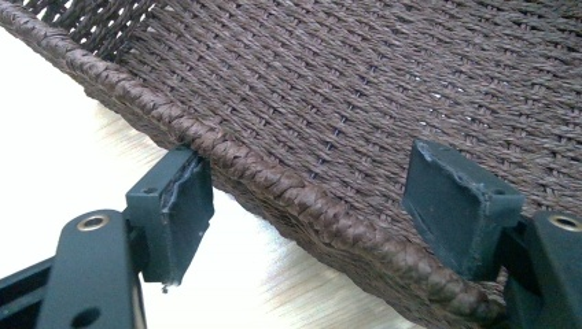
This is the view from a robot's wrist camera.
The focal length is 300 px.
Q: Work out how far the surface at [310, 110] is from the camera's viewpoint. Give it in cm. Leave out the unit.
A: 21.4
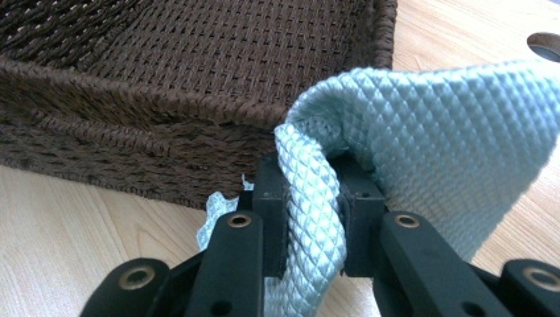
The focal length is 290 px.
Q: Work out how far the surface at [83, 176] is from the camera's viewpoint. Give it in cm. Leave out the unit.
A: 20.7
